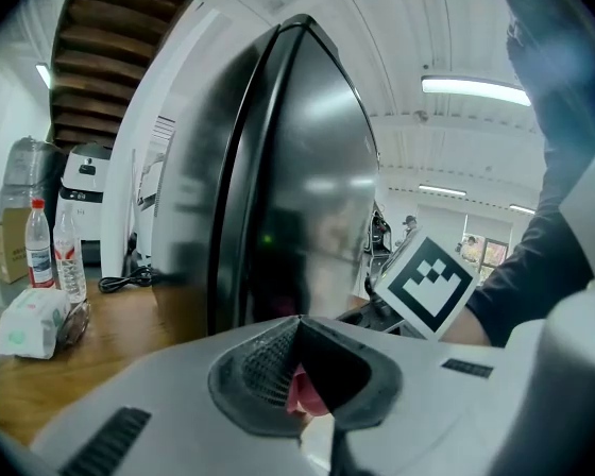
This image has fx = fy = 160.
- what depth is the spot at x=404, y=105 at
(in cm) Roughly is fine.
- I'd estimate 158 centimetres.
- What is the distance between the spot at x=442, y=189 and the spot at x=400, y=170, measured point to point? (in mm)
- It comes to 1137 millimetres.
